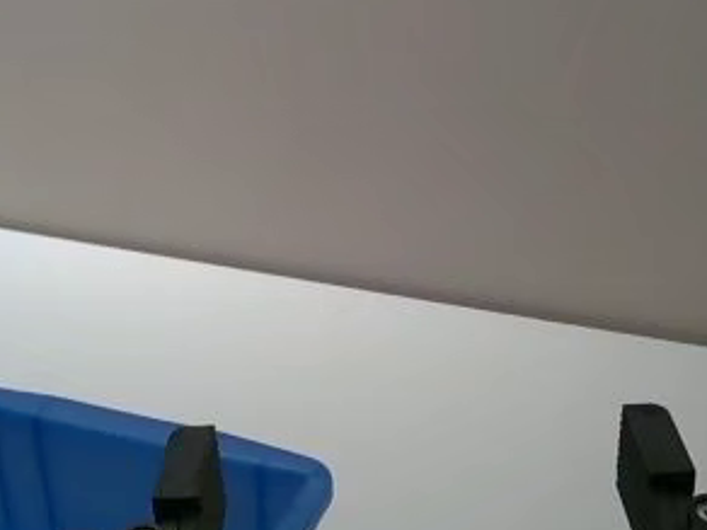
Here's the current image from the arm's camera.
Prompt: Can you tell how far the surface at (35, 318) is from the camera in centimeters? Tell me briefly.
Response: Estimated at 58.7 cm.

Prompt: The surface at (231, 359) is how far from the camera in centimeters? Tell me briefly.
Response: The surface at (231, 359) sits about 55.0 cm away.

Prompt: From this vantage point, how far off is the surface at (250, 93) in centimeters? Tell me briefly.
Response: About 59.4 cm from the camera.

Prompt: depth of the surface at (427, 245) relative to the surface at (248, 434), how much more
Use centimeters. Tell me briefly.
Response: About 10.8 cm.

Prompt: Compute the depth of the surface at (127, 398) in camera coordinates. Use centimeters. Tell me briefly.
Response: Around 51.9 cm.

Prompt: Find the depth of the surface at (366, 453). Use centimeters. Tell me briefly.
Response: 47.8 cm, roughly.

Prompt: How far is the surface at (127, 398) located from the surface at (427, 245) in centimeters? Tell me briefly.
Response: Close to 20.3 cm.

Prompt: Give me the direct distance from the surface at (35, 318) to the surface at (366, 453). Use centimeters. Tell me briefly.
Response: It's about 23.5 cm.

